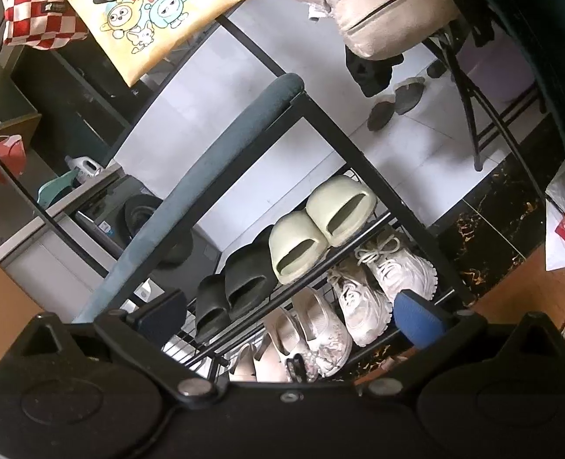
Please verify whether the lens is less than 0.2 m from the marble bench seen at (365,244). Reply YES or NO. no marble bench in this image
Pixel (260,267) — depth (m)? 0.582 m
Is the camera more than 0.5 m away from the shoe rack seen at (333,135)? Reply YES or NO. NO
